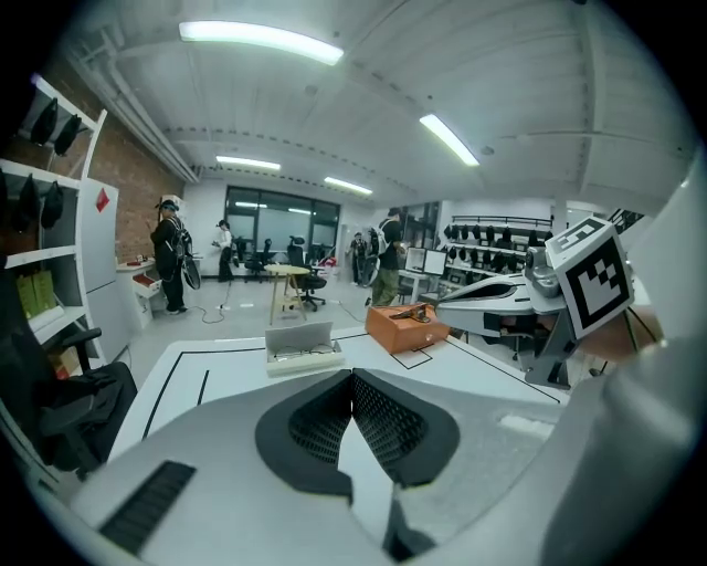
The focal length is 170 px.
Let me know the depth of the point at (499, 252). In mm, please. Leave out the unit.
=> 2256
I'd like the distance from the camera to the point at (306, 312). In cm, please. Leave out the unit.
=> 261.4
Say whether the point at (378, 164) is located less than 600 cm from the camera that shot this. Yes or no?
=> Yes.
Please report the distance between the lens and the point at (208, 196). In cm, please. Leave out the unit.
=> 328.6
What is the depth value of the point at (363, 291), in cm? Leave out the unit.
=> 442.5
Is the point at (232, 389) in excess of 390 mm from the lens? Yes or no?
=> No.
